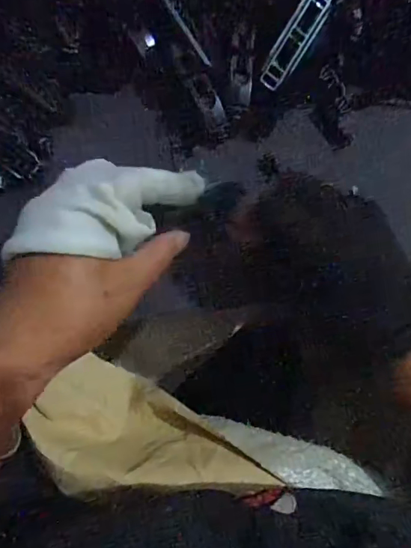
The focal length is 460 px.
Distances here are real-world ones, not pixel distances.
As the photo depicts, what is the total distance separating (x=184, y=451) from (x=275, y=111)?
25.2 cm

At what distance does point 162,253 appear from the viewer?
263mm

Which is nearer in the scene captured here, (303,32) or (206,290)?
(303,32)

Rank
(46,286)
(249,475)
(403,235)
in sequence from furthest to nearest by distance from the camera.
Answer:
(403,235) → (249,475) → (46,286)

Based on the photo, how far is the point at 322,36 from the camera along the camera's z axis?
31.2cm

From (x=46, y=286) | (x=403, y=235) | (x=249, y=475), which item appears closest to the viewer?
(x=46, y=286)

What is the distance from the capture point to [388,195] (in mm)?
337

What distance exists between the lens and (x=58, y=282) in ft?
0.751

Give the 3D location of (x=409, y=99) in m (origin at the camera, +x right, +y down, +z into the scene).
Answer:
(0.147, -0.126, 0.331)

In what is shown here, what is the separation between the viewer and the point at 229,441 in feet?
1.077

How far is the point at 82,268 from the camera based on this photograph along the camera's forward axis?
0.231m

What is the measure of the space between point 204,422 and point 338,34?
0.953 feet

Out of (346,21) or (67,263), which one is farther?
(346,21)

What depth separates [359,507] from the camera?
269mm

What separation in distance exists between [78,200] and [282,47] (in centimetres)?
18.2

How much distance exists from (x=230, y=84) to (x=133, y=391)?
256mm

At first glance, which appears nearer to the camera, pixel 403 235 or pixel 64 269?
pixel 64 269

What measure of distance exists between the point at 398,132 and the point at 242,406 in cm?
23.7

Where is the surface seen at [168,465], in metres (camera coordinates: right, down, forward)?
(-0.026, 0.136, 0.320)

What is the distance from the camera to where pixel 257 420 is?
35.0 cm

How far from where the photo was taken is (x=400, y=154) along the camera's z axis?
1.088 ft

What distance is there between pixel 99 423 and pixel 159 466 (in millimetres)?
76

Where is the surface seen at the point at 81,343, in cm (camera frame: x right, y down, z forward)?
(-6.3, 3.6, 23.6)
